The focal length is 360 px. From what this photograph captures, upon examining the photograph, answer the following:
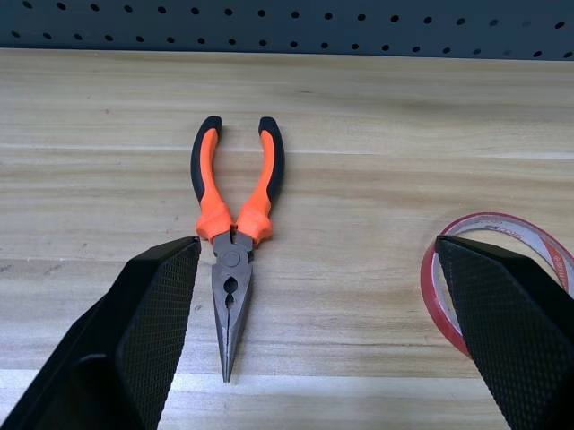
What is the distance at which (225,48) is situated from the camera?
29.2 centimetres

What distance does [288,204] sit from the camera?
0.744 feet

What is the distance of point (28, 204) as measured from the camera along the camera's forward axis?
0.718 ft

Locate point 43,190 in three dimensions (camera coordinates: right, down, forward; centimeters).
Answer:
(-15.6, -1.6, 22.4)

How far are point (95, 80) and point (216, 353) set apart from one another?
23.0 centimetres

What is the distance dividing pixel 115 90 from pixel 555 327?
29.8 centimetres

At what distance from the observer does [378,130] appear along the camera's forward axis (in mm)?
259

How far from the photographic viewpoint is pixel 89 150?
0.787 ft

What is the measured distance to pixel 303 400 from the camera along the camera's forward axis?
17.4cm

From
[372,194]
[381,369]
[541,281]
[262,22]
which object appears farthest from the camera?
[262,22]

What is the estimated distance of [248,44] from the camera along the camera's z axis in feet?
0.946

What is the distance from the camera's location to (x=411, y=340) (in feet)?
0.620

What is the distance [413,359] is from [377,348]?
0.78 inches

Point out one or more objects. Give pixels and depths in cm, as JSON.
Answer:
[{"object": "red tape", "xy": [430, 287], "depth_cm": 19.6}]

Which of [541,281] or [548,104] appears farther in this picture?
[548,104]

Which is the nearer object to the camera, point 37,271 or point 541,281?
point 541,281

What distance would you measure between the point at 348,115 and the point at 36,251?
0.227 metres

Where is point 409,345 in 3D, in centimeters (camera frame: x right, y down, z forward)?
(6.7, 7.0, 18.8)
